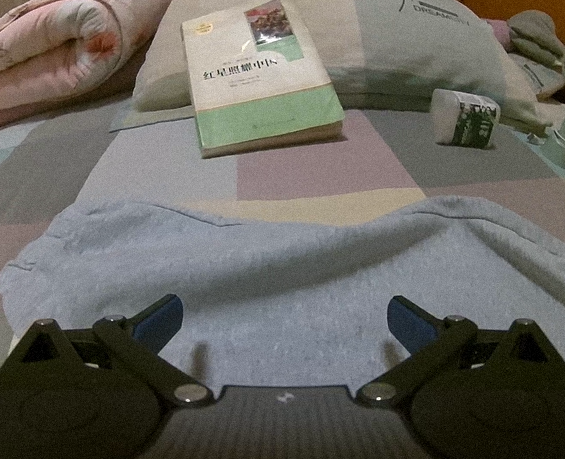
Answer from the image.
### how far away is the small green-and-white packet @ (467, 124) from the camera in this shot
12.8 inches

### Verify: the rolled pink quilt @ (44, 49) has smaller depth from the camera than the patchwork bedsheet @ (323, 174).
No

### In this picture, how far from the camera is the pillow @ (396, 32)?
14.8 inches

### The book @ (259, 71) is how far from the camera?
14.0 inches

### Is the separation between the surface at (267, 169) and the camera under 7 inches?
No

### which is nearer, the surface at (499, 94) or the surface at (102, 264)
The surface at (102, 264)

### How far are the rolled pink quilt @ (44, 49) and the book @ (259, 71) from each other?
17.8 inches

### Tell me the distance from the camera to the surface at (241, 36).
14.5 inches

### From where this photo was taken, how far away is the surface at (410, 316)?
4.6 inches

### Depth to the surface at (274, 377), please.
6.4 inches

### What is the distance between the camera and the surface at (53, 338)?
2.8 inches

